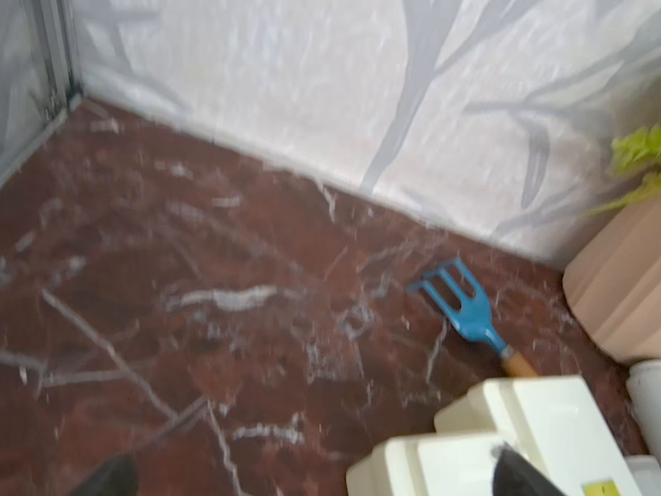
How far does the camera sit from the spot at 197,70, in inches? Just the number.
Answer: 17
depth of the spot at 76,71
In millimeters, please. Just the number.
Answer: 431
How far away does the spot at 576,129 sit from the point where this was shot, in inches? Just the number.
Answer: 18
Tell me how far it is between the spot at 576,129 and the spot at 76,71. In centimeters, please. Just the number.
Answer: 58
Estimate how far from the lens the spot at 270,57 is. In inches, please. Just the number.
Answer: 17
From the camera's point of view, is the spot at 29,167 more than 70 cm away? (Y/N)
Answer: N
